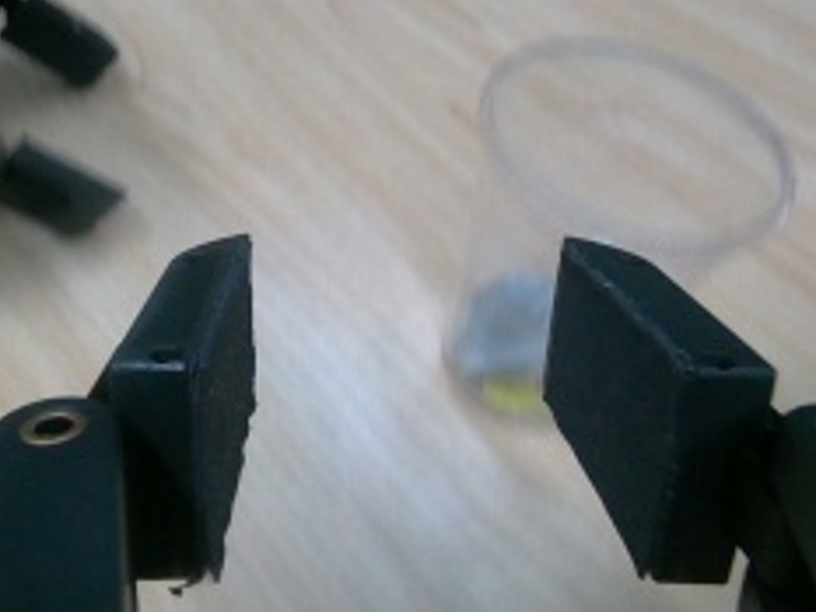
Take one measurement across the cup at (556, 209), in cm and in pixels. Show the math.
Physical span ≈ 7.9 cm
Edges: (460, 286), (718, 81)
Apparent span = √((718 - 460)² + (286 - 81)²) = 330 px
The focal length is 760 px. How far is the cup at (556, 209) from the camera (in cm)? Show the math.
Distance = focal length × physical span / apparent span = 760 × 7.9 / 330 = 18.2 cm
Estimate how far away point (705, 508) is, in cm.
7.6
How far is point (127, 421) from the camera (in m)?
0.071
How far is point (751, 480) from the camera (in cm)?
7.3
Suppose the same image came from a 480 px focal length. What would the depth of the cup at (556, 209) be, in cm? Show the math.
Distance = focal length × physical span / apparent span = 480 × 7.9 / 330 = 11.5 cm
